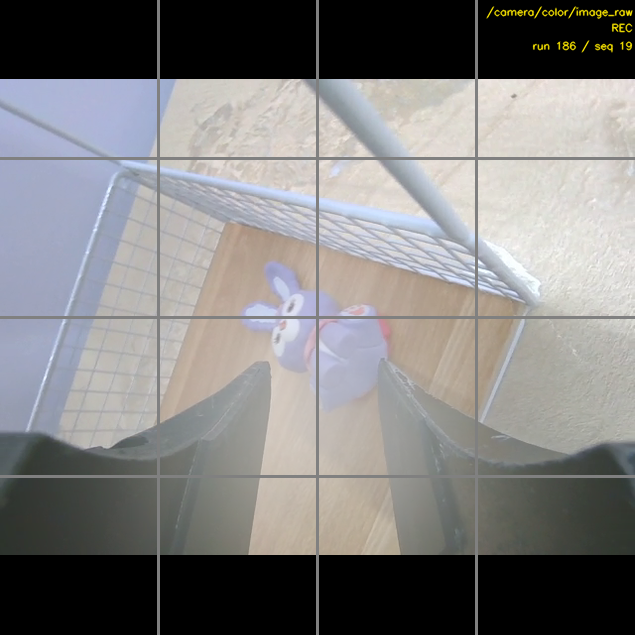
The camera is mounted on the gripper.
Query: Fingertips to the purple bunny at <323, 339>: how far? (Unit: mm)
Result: 12 millimetres
